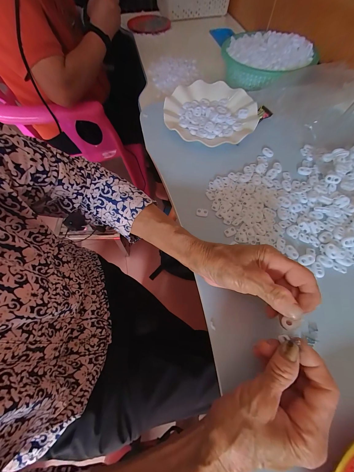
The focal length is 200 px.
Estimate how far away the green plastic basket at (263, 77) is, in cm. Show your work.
Opposite edges: (223, 42), (318, 62)
True size ≈ 24.7 cm
Size in the image = √((318 − 223)² + (62 − 42)²) = 97 px
Distance from the camera = focal length × true size ÷ size in the image = 200 × 24.7 ÷ 97 = 50.9 cm
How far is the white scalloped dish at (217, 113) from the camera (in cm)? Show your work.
Opposite edges: (163, 118), (259, 118)
True size ≈ 19.2 cm
Size in the image = 259 − 163 = 96 px
Distance from the camera = focal length × true size ÷ size in the image = 200 × 19.2 ÷ 96 = 40.0 cm
